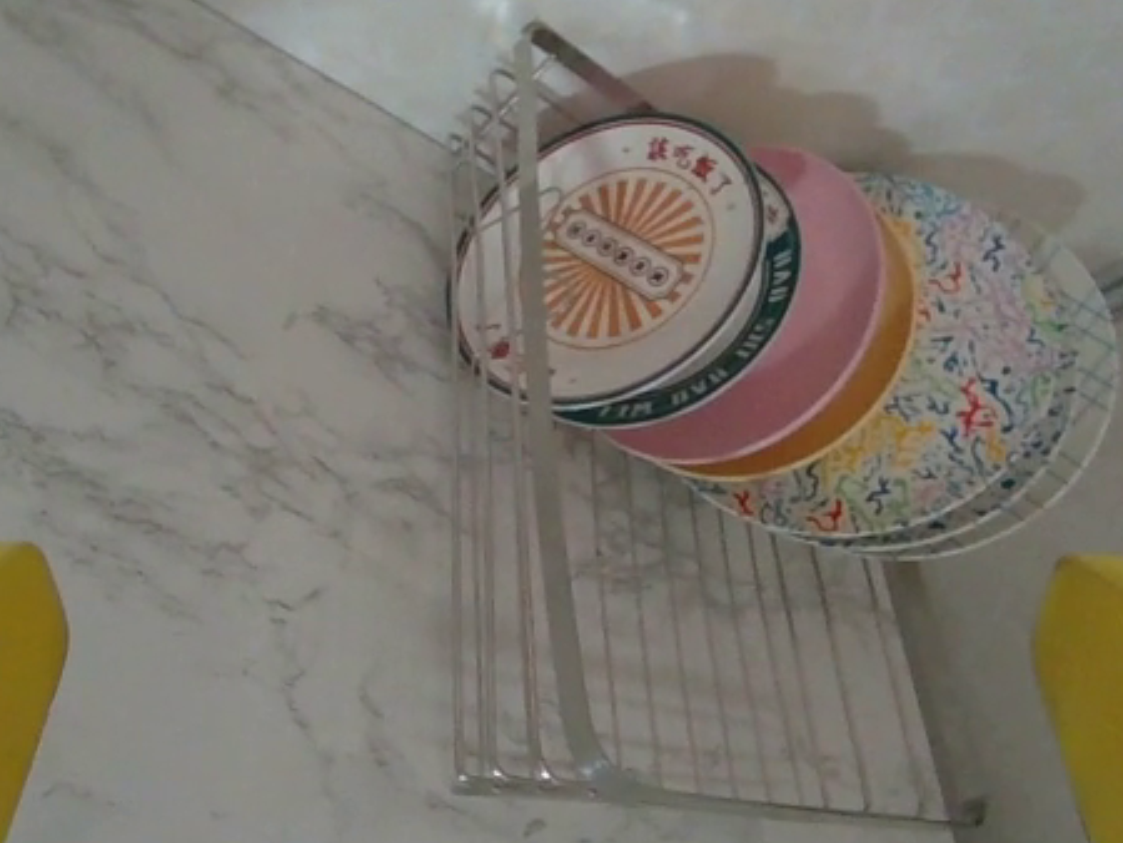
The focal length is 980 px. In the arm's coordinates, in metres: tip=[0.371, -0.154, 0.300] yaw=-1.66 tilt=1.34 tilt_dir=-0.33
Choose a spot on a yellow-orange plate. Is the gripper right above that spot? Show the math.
Yellow-orange plate: pixel (887, 382)
Going straight down, the gripper lands: below the image
Offset right in the image ≈ 0.341 m
Offset up in the image ≈ 0.259 m
Image right, in the arm's axes = (cos(yaw), sin(yaw)) = (cos(-1.66), sin(-1.66)) = (-0.089, -0.996)
Image up, in the arm's axes = (-sin(yaw), cos(yaw)) = (0.996, -0.089)
Move = offset right × image right + offset up × image up = 0.341 × (-0.089, -0.996) + 0.259 × (0.996, -0.089) = (0.228, -0.363) m
Goal = tip + move = (0.371, -0.154) + (0.228, -0.363) = (0.599, -0.517) m
Distance to move = √(0.228² + (-0.363)²) = 0.429 m
Lined up (within 0.02 m)? 0.429 ≥ 0.02, so no
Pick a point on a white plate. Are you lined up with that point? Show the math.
White plate: pixel (617, 265)
Going straight down, the gripper lands: below the image
Offset right in the image ≈ 0.219 m
Offset up in the image ≈ 0.307 m
Image right, in the arm's axes = (cos(yaw), sin(yaw)) = (cos(-1.66), sin(-1.66)) = (-0.089, -0.996)
Image up, in the arm's axes = (-sin(yaw), cos(yaw)) = (0.996, -0.089)
Move = offset right × image right + offset up × image up = 0.219 × (-0.089, -0.996) + 0.307 × (0.996, -0.089) = (0.286, -0.245) m
Goal = tip + move = (0.371, -0.154) + (0.286, -0.245) = (0.657, -0.399) m
Distance to move = √(0.286² + (-0.245)²) = 0.377 m
Lined up (within 0.02 m)? 0.377 ≥ 0.02, so no
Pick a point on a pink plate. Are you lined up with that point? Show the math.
Pink plate: pixel (829, 303)
Going straight down, the gripper lands: below the image
Offset right in the image ≈ 0.287 m
Offset up in the image ≈ 0.277 m
Image right, in the arm's axes = (cos(yaw), sin(yaw)) = (cos(-1.66), sin(-1.66)) = (-0.089, -0.996)
Image up, in the arm's axes = (-sin(yaw), cos(yaw)) = (0.996, -0.089)
Move = offset right × image right + offset up × image up = 0.287 × (-0.089, -0.996) + 0.277 × (0.996, -0.089) = (0.250, -0.311) m
Goal = tip + move = (0.371, -0.154) + (0.250, -0.311) = (0.621, -0.465) m
Distance to move = √(0.250² + (-0.311)²) = 0.399 m
Lined up (within 0.02 m)? 0.399 ≥ 0.02, so no
